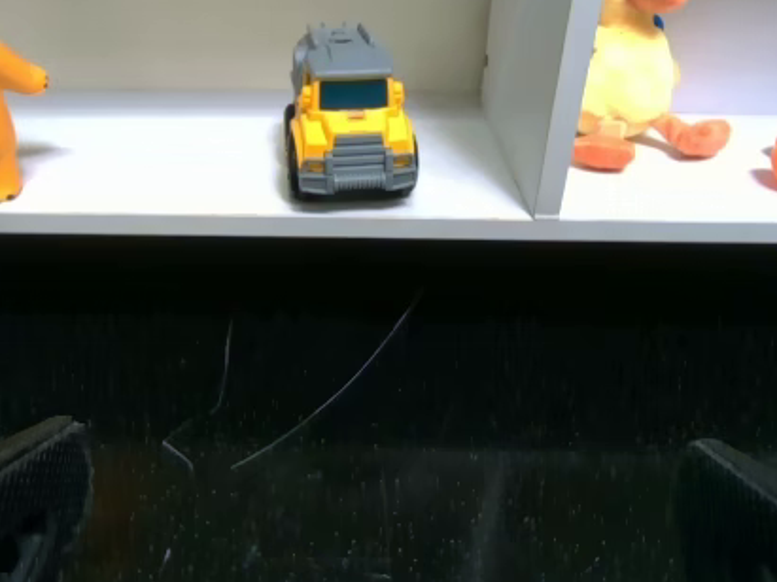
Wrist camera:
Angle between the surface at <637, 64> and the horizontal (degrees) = 60°
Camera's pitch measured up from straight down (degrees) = 54°
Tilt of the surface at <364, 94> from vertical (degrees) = 2°
